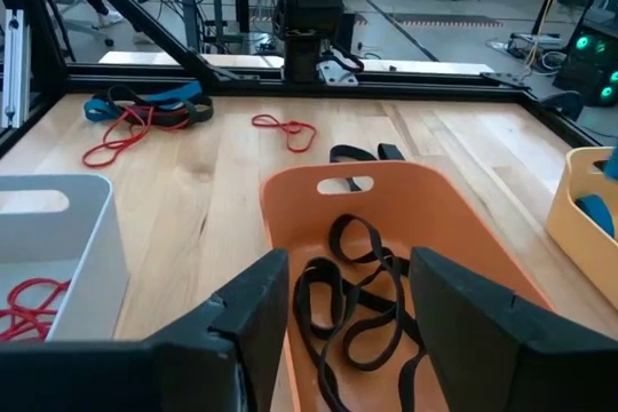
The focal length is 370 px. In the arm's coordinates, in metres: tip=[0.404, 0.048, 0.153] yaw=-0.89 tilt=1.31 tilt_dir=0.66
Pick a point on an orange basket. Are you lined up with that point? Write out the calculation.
Orange basket: pixel (413, 205)
Spot straight below the gripper: below the image
Offset right in the image ≈ 0.081 m
Offset up in the image ≈ 0.172 m
Image right, in the arm's axes = (cos(yaw), sin(yaw)) = (cos(-0.89), sin(-0.89)) = (0.629, -0.777)
Image up, in the arm's axes = (-sin(yaw), cos(yaw)) = (0.777, 0.629)
Move = offset right × image right + offset up × image up = 0.081 × (0.629, -0.777) + 0.172 × (0.777, 0.629) = (0.185, 0.045) m
Goal = tip + move = (0.404, 0.048) + (0.185, 0.045) = (0.589, 0.093) m
Length of the move = √(0.185² + 0.045²) = 0.190 m
Lined up (within 0.02 m)? 0.190 ≥ 0.02, so no
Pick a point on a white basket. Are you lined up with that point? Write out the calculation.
White basket: pixel (8, 246)
Spot straight below the gripper: below the image
Offset right in the image ≈ -0.231 m
Offset up in the image ≈ 0.129 m
Image right, in the arm's axes = (cos(yaw), sin(yaw)) = (cos(-0.89), sin(-0.89)) = (0.629, -0.777)
Image up, in the arm's axes = (-sin(yaw), cos(yaw)) = (0.777, 0.629)
Move = offset right × image right + offset up × image up = -0.231 × (0.629, -0.777) + 0.129 × (0.777, 0.629) = (-0.045, 0.261) m
Goal = tip + move = (0.404, 0.048) + (-0.045, 0.261) = (0.359, 0.309) m
Length of the move = √((-0.045)² + 0.261²) = 0.265 m
Lined up (within 0.02 m)? 0.265 ≥ 0.02, so no
